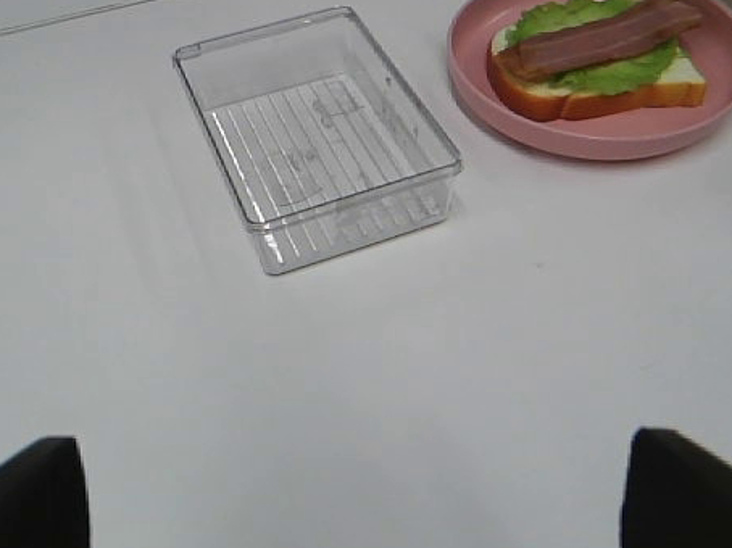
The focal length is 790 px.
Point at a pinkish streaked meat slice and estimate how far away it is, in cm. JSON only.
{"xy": [623, 36], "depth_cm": 55.6}
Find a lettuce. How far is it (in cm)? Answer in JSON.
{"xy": [631, 73], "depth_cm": 54.4}
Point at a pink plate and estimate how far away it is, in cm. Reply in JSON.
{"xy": [719, 47], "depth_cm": 57.0}
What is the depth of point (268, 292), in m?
0.47
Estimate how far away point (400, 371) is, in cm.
42.7
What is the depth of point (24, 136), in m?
0.57
